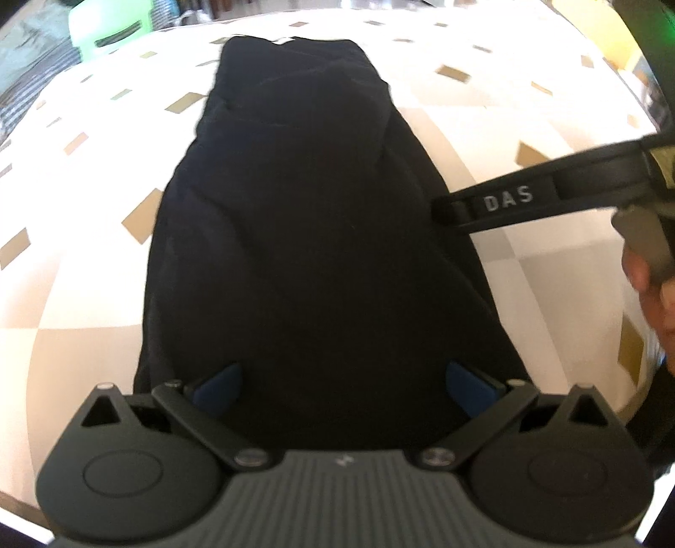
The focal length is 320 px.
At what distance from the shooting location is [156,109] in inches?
12.64

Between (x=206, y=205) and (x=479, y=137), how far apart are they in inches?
10.24

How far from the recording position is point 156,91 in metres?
0.352

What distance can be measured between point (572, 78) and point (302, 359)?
2.440 feet

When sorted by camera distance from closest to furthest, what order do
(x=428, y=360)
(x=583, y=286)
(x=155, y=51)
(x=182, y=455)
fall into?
(x=182, y=455), (x=428, y=360), (x=583, y=286), (x=155, y=51)

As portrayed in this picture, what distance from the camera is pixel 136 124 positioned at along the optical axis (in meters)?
0.304

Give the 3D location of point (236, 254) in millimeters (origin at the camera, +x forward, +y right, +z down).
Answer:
(178, -59, -12)

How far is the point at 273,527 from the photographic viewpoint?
3.9cm

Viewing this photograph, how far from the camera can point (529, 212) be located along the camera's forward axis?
144mm

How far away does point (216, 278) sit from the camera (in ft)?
0.562

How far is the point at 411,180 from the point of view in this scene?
203mm

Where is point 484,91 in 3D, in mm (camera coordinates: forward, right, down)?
(331, 191, -244)

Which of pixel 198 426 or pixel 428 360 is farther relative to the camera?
pixel 428 360

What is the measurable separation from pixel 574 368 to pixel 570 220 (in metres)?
0.137

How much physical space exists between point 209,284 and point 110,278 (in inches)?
3.78

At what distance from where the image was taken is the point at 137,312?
6.92 inches

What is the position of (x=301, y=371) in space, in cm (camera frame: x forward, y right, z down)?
(14.9, -1.8, 4.8)

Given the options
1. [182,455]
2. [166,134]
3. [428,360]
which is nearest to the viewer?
[182,455]

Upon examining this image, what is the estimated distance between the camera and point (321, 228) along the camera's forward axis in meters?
0.184

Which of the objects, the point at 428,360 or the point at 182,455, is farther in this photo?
the point at 428,360

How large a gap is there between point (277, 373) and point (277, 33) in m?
0.670

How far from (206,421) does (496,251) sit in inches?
8.10
